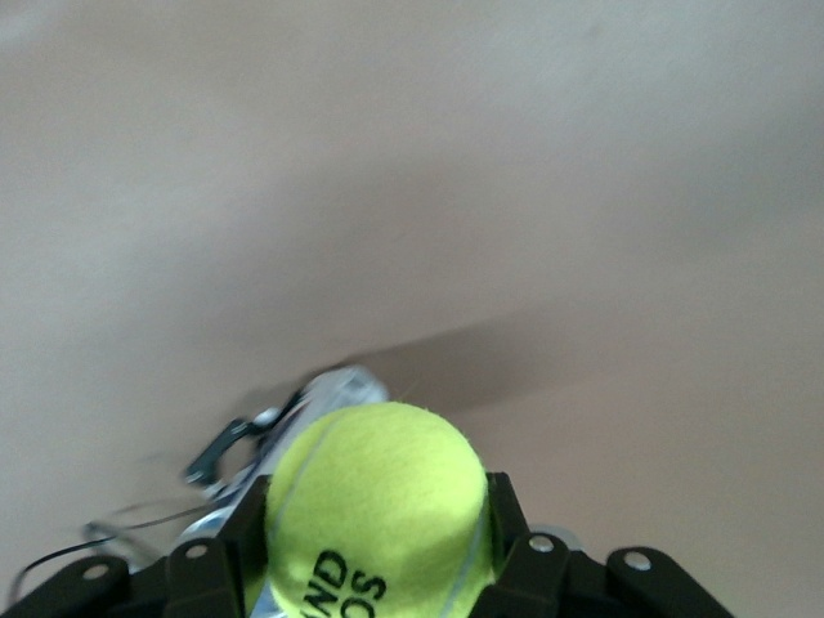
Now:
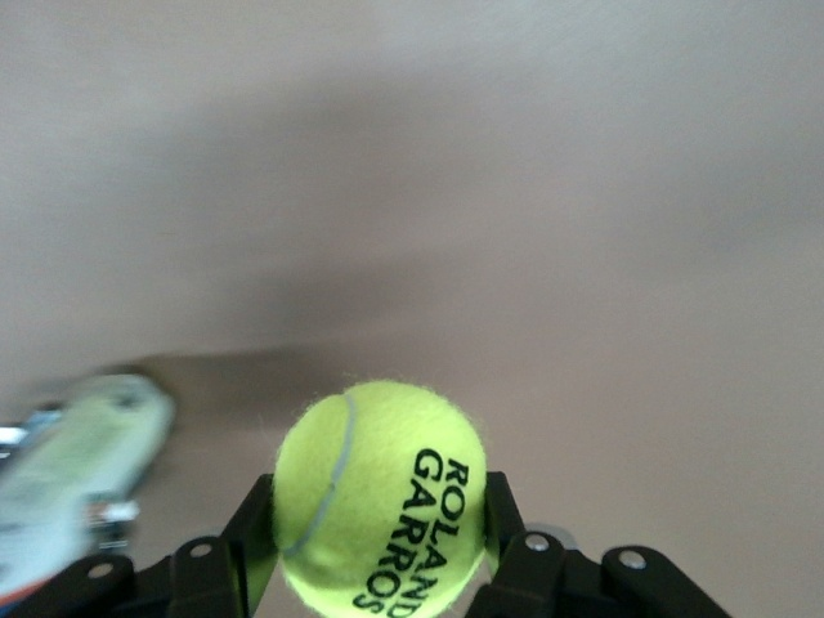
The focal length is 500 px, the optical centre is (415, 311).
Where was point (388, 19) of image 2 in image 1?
[603, 27]
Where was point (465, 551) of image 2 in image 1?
moved
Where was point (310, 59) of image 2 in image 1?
[532, 70]
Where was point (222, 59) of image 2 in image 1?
[453, 81]
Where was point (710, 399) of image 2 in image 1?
out of view
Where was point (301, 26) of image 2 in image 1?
[525, 43]
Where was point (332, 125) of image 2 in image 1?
[550, 126]
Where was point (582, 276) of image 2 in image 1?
[787, 238]
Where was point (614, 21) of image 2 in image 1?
out of view
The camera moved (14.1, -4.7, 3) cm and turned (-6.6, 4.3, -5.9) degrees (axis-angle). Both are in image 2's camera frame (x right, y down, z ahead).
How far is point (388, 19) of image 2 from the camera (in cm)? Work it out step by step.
In image 1: (603, 27)
Lens distortion: small
Without the rotation = (603, 27) rotated by (6.6, -4.3, 5.9) degrees = (605, -25)
Parallax in x = 605 − 388 = 217 px
Pixels from centre = 605 − 415 = 190 px
Depth = (focal length × move right − pixels from centre × move ahead) ÷ parallax = (500 × 14.1 − 190 × 3) ÷ 217 = (7050 − 570) ÷ 217 = 6480 ÷ 217 = 29.9 cm
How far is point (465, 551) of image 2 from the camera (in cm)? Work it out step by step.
In image 1: it moved, so can't triangulate
Estimated depth ≈ 12.7 cm
